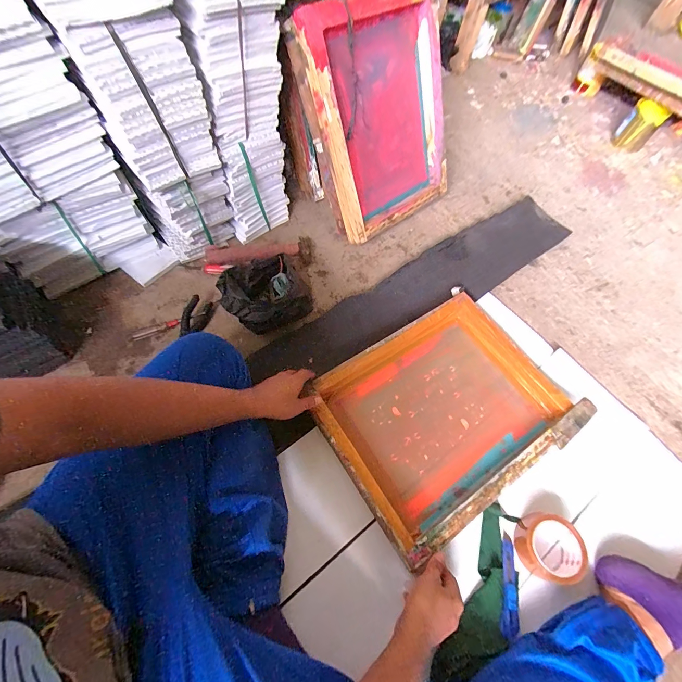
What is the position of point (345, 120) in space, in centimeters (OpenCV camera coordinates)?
(1.0, -51.2, 77.7)

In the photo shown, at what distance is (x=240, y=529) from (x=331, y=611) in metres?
0.195

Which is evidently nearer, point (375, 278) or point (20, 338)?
point (20, 338)

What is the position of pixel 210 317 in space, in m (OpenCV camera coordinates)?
(-0.304, -0.055, 0.778)

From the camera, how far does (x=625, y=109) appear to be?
118.0cm

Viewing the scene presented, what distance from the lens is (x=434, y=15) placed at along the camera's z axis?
0.749 metres

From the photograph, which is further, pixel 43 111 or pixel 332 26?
pixel 332 26

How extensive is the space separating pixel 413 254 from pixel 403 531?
0.657 m

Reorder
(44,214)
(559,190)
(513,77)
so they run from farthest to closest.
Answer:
1. (513,77)
2. (559,190)
3. (44,214)

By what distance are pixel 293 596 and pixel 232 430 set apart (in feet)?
0.918

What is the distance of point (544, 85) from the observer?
127.6 cm

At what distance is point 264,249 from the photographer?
861 millimetres

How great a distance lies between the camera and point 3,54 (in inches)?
18.55

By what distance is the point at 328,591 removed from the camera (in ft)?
1.777

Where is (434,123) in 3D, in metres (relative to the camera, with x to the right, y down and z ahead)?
(0.251, -0.580, 0.895)

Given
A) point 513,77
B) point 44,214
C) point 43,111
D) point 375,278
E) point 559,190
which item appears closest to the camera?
point 43,111

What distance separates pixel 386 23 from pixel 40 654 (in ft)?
3.572

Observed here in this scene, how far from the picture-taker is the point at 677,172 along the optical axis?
1077 millimetres

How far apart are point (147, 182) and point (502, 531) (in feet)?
3.023

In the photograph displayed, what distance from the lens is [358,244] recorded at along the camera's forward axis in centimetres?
90.9

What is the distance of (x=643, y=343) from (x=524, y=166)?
0.651 meters

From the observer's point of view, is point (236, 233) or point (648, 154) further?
point (648, 154)

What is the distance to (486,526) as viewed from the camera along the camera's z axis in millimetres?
604
